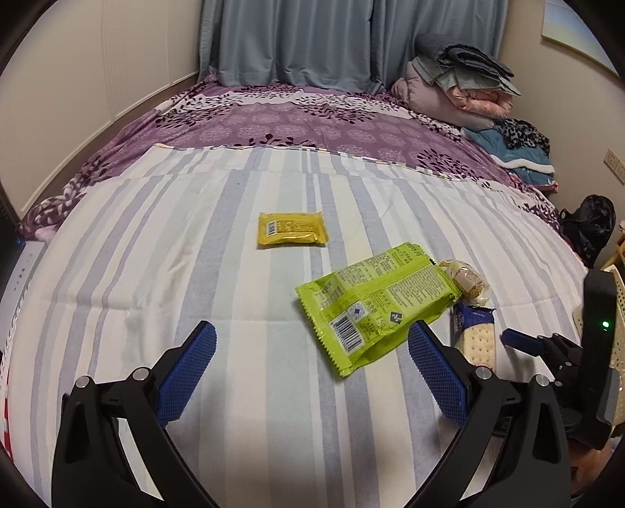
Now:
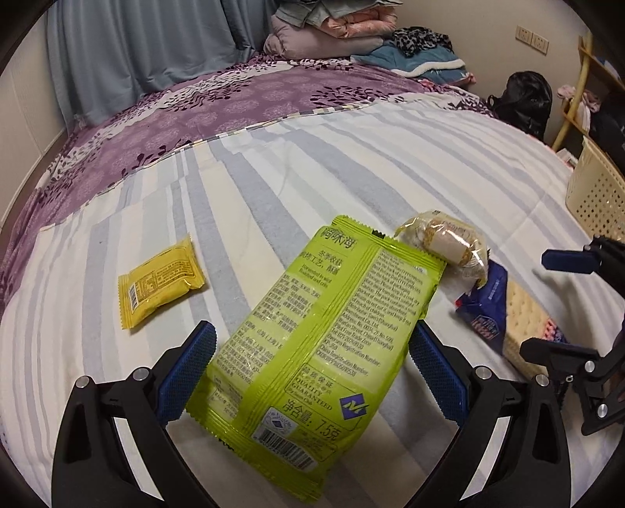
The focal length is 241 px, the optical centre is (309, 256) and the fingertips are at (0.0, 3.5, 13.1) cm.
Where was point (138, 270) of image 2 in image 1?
[279, 215]
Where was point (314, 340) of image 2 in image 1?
[389, 283]
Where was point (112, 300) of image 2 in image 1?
[247, 223]
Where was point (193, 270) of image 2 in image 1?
[319, 232]
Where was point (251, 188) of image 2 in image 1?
[364, 204]
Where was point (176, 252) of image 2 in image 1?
[311, 218]
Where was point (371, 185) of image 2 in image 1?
[437, 236]
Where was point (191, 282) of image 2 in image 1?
[317, 238]
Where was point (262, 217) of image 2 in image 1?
[368, 224]
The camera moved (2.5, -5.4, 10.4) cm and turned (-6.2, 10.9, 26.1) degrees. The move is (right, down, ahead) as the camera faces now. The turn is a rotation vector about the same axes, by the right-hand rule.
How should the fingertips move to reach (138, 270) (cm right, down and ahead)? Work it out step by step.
In image 1: (279, 215)
Lens distortion: too large to triangulate
Depth by eye ~ 14.9 cm
Right of the camera ~ -13.0 cm
Down from the camera ~ 1.1 cm
Offset = (right, down, depth) - fingertips = (-13.0, 1.1, 14.9) - (0.0, 3.5, 13.1) = (-13.0, -2.4, 1.8) cm
Between the fingers? no
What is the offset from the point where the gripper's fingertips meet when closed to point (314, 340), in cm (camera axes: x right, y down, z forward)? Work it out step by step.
In image 1: (389, 283)
Lens distortion: small
Corrected for the turn = (389, 283) rotated by (6.2, -10.9, -26.1) degrees = (340, 231)
Shift in y = 231 - 340 = -109 px
Pixels from centre = 231 - 256 = -25 px
Depth = (focal length * move down - pixels from centre * move ahead) / shift = (241 * (-5.4) - (-25) * 10.4) / (-109) = (-1301.4 - (-260)) / (-109) = -1041.4 / (-109) = 9.6 cm
Right of the camera ~ 0.2 cm
Down from the camera ~ 3.5 cm
Offset = (right, down, depth) - fingertips = (0.2, 3.5, 9.6) - (0.0, 3.5, 13.1) = (0.2, 0.0, -3.5) cm
Between the fingers? maybe
